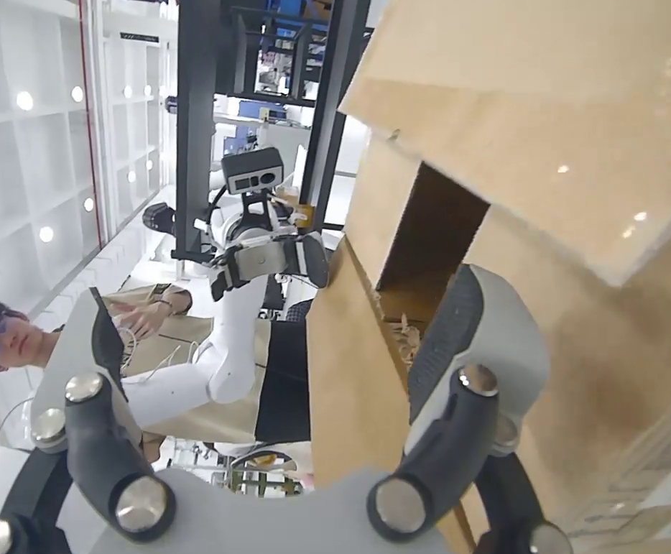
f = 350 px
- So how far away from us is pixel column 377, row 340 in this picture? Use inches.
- It's roughly 9.9 in from the lens.
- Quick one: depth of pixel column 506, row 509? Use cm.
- About 7.7 cm from the camera.
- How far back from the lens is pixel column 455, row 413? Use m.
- Approximately 0.073 m.
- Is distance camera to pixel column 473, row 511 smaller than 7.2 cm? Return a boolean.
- false
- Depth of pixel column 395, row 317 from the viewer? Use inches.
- Somewhere near 10.1 in.
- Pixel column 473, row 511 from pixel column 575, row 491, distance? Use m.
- I get 0.049 m.
